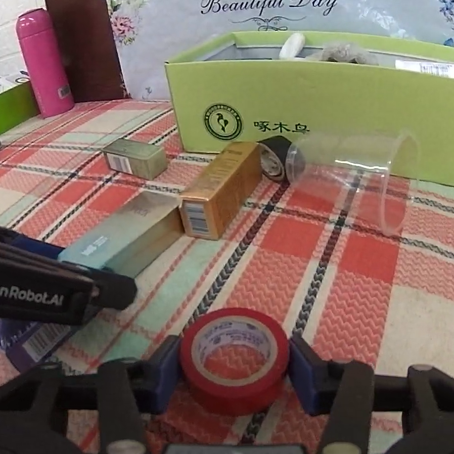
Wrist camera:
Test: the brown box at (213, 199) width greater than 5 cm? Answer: No.
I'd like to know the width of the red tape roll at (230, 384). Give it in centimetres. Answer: Approx. 4 cm.
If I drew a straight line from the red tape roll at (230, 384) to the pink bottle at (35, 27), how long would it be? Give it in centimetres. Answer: Approx. 61 cm.
